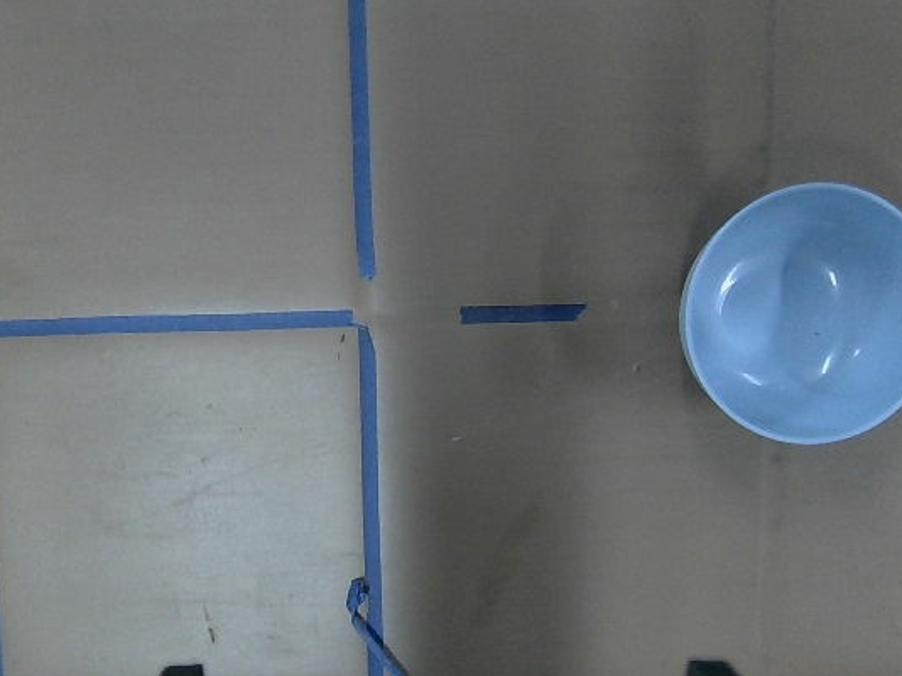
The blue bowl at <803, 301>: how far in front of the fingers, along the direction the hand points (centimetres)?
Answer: 29.9 centimetres more.
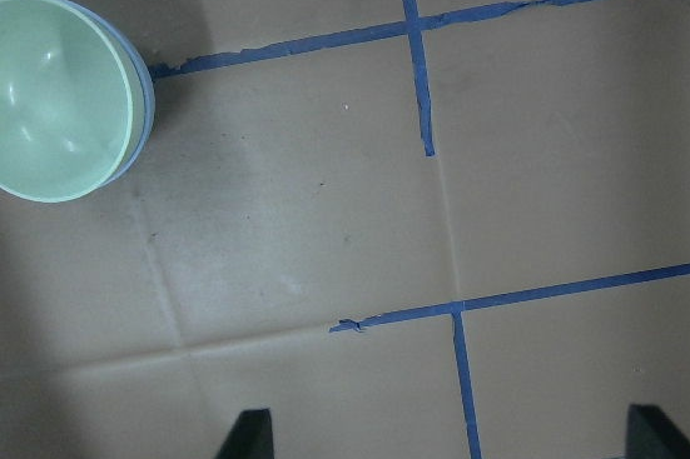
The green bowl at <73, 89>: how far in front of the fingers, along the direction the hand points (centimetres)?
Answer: 28.8 centimetres more.
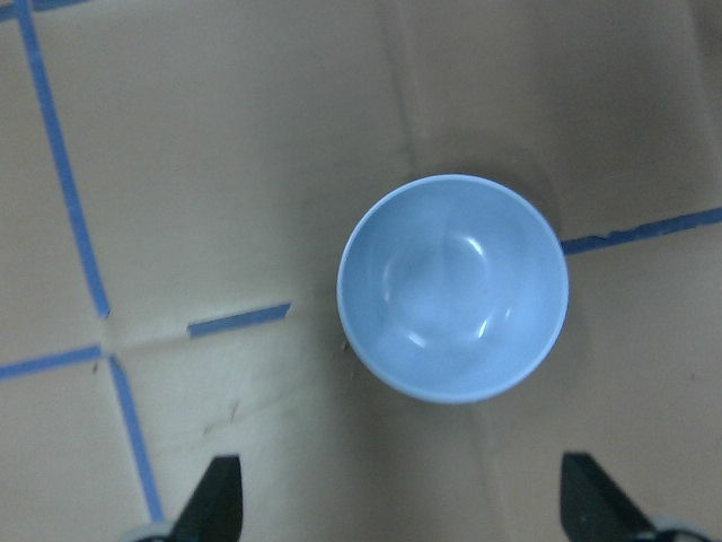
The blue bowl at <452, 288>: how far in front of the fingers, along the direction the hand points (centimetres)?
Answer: 19.4 centimetres more.
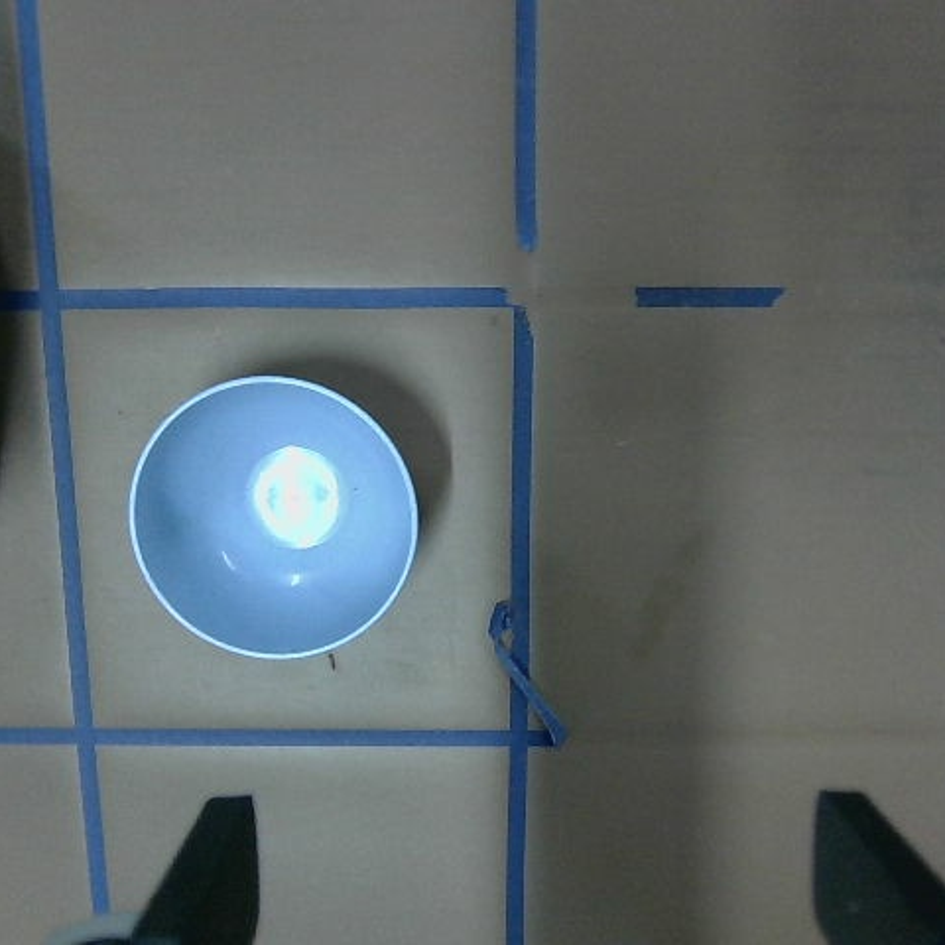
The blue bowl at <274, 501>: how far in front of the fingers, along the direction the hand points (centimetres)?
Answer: 31.8 centimetres more.
